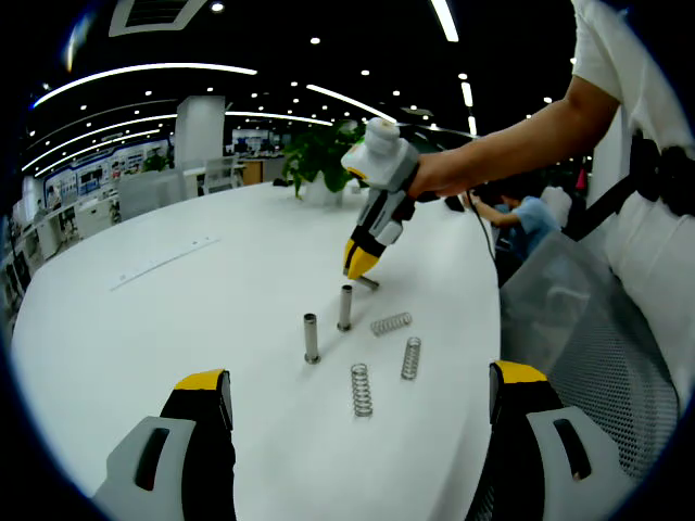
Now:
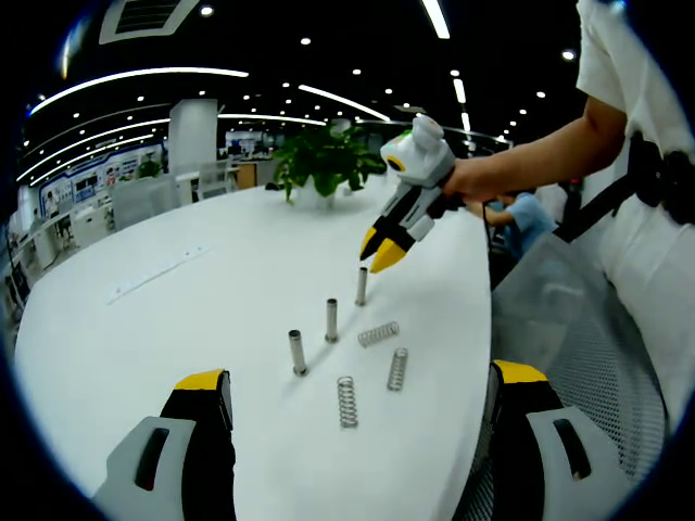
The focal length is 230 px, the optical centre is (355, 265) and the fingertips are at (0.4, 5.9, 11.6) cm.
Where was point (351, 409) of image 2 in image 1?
[365, 397]
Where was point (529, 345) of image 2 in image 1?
[532, 345]
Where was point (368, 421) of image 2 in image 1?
[381, 411]
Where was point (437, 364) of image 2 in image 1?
[448, 355]
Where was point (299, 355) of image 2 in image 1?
[312, 340]
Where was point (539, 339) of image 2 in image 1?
[542, 340]
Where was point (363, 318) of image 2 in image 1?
[375, 308]
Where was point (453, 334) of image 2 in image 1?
[463, 327]
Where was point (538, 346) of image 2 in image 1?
[541, 346]
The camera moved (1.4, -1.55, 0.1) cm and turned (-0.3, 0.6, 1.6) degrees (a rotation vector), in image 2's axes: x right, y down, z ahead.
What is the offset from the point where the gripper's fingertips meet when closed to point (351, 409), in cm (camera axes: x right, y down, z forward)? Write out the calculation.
Same point in image 1: (365, 397)
Lens distortion: too large to triangulate
Depth by eye ≈ 18.9 cm
Right of the camera ≈ -0.4 cm
Down from the camera ≈ 13.7 cm
From the fingertips = (right, down, depth) - fingertips = (-0.4, 13.7, 18.9) - (0.4, 5.9, 11.6) = (-0.8, 7.8, 7.3) cm
Between the fingers? no
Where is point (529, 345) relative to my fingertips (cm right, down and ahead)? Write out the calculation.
Same point in image 1: (532, 345)
Lens distortion: too large to triangulate
Depth by eye ≈ 23.5 cm
Right of the camera ≈ 23.8 cm
Down from the camera ≈ 11.0 cm
From the fingertips = (right, down, depth) - fingertips = (23.8, 11.0, 23.5) - (0.4, 5.9, 11.6) = (23.4, 5.1, 11.9) cm
Between the fingers? no
